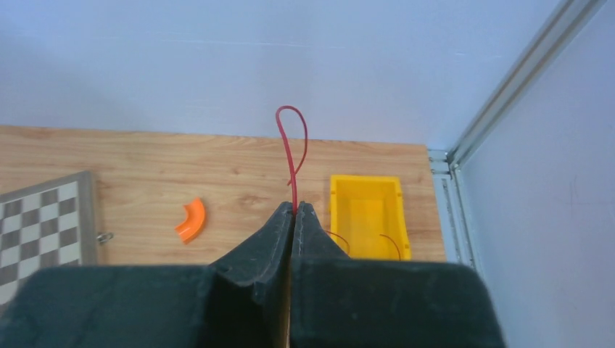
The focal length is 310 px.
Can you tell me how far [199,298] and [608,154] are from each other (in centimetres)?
46.8

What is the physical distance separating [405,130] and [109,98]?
582 millimetres

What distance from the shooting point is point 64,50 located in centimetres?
49.8

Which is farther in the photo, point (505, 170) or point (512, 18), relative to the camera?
point (505, 170)

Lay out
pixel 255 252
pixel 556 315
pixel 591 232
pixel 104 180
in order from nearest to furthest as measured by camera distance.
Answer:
1. pixel 255 252
2. pixel 591 232
3. pixel 556 315
4. pixel 104 180

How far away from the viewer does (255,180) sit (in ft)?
2.031

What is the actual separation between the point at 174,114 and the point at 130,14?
0.705ft

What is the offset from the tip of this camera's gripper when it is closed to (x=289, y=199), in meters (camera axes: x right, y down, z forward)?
(-0.022, 0.034, 0.452)

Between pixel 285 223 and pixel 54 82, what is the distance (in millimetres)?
661

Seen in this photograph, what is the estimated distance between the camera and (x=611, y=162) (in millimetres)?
339

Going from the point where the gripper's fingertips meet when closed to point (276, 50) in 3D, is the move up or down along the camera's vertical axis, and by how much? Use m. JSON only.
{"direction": "up", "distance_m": 0.208}

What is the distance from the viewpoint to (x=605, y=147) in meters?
0.347

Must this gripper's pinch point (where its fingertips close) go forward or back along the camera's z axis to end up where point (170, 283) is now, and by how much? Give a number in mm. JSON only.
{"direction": "back", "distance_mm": 118}

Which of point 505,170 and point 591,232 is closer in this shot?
point 591,232

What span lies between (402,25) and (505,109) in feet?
0.780

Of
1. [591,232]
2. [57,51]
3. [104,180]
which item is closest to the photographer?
[591,232]

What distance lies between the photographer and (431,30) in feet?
1.451

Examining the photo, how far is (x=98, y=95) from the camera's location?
58.4 centimetres

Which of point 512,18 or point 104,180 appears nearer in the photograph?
point 512,18

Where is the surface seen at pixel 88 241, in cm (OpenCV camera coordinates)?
(-36.9, 11.9, 52.7)

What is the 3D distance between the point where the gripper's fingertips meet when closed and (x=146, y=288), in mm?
118

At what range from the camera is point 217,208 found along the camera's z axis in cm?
58.8

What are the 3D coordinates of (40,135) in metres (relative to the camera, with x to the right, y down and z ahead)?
(-0.568, -0.080, 0.664)

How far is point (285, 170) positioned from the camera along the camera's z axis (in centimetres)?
63.4

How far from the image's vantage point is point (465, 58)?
1.571ft

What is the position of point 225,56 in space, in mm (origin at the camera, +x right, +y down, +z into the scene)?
(-127, -185, 498)

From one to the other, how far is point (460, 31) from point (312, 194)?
14.21 inches
